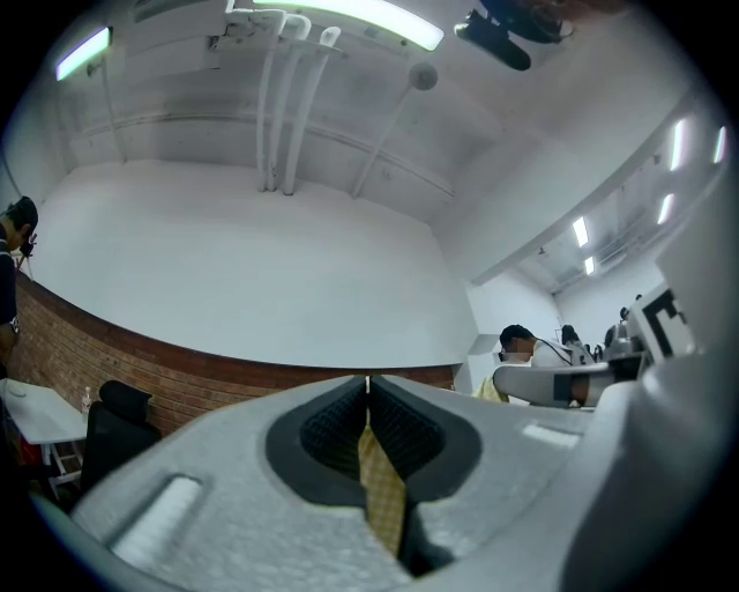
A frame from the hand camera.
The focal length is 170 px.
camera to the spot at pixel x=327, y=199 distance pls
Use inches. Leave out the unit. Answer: 60.4
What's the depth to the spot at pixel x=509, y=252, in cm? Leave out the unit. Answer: 121.6
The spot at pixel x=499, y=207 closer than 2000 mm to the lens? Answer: yes
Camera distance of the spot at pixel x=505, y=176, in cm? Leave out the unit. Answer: 122.1
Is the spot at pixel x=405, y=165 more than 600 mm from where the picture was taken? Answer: yes
